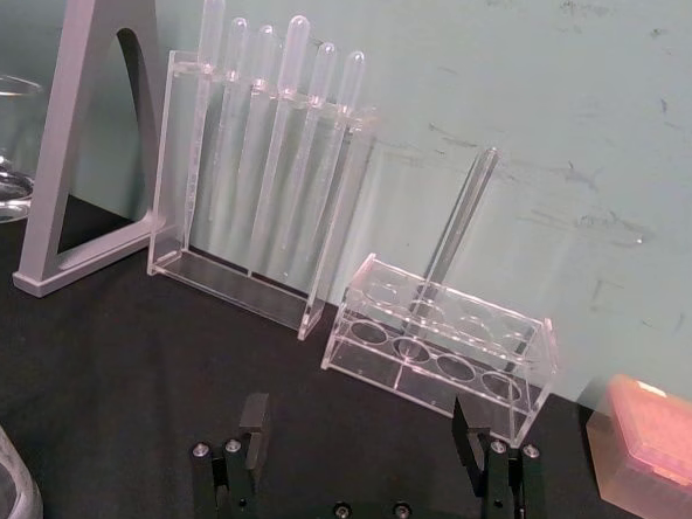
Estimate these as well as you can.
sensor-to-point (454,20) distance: 331 mm
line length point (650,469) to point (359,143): 287 mm
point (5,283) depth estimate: 341 mm
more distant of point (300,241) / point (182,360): Point (300,241)
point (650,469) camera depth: 286 mm
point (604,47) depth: 308 mm
